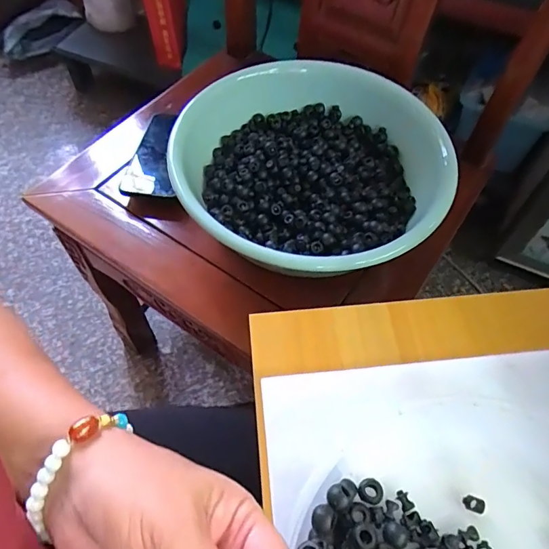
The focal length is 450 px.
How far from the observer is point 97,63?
1339mm

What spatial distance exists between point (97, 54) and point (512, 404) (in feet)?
4.655

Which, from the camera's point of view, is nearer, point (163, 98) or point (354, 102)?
point (354, 102)

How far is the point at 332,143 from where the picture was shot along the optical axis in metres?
0.594

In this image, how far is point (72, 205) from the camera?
1.874 ft

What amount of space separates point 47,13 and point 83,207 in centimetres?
166.2

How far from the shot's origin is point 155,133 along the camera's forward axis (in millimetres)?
618

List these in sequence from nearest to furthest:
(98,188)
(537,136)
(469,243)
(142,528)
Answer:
(142,528), (98,188), (537,136), (469,243)

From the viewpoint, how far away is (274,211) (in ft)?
1.697

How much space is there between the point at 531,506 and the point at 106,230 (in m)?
0.501

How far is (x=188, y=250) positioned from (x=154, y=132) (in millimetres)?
191

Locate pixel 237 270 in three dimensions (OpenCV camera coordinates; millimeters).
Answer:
(-43, -5, 528)

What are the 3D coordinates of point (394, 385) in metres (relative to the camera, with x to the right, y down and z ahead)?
(0.088, 0.082, 0.331)

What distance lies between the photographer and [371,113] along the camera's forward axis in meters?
0.618

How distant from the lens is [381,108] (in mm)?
604

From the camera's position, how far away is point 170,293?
51.6cm

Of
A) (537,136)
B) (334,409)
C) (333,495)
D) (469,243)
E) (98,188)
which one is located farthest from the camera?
(469,243)

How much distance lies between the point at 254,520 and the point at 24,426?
12.7 centimetres

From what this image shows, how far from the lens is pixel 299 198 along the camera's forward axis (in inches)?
20.97

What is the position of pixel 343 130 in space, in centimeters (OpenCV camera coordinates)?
(9.5, -19.9, 62.2)

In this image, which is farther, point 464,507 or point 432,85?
point 432,85

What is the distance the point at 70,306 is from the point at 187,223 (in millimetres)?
575

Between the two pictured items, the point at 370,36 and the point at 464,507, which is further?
the point at 370,36
